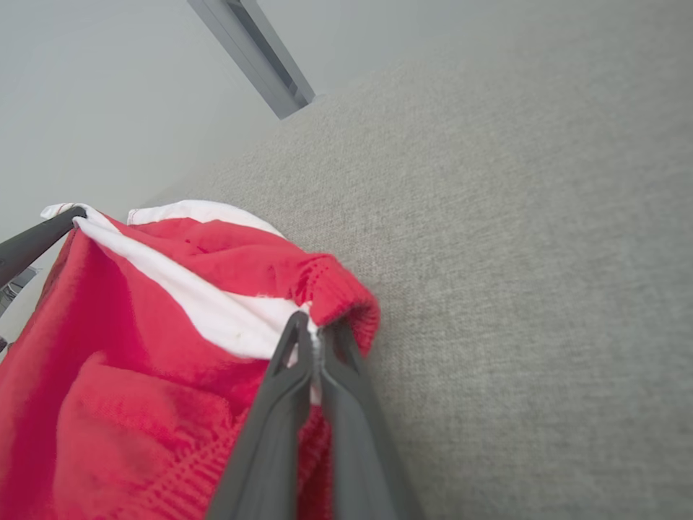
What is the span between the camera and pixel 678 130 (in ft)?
0.331

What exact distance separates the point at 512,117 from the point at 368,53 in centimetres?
41.5

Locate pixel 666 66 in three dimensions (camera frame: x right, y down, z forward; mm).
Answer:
(100, -61, 115)

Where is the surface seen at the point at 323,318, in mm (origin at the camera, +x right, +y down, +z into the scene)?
(-6, 15, 90)

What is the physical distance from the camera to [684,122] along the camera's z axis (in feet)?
0.333

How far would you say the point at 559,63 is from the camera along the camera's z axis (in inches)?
5.57

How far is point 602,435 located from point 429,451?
35 mm

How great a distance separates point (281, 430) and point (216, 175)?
244 mm

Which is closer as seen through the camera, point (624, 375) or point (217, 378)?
point (624, 375)

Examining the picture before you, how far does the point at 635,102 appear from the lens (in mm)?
113

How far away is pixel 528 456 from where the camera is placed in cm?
7.7

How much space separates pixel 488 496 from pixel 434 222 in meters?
0.079

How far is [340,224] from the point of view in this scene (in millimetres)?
150

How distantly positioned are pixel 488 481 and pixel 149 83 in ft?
2.079

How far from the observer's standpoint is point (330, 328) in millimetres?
90

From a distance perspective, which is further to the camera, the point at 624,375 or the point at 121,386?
the point at 121,386

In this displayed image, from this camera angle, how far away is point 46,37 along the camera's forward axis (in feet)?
1.470

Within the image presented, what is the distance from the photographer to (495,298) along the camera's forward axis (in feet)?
0.326

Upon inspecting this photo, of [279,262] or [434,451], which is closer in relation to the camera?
[434,451]

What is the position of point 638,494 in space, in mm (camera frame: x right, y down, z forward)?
(53, 42, 66)

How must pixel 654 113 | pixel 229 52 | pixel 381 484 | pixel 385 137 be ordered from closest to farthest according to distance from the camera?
pixel 381 484
pixel 654 113
pixel 385 137
pixel 229 52

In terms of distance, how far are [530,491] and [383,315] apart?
0.056 metres

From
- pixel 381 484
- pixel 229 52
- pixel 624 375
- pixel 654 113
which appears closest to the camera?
pixel 381 484
